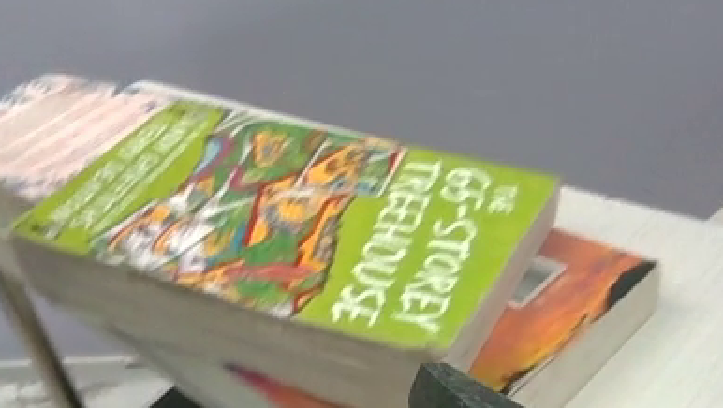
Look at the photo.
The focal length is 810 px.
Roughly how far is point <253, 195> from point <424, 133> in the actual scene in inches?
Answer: Taking depth into account, point <253, 195> and point <424, 133> are 14.6 inches apart.
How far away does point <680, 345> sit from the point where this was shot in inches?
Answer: The z-distance from the camera to point <680, 345> is 13.0 inches.
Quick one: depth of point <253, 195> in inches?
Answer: From the viewpoint of this photo, point <253, 195> is 13.7 inches away.
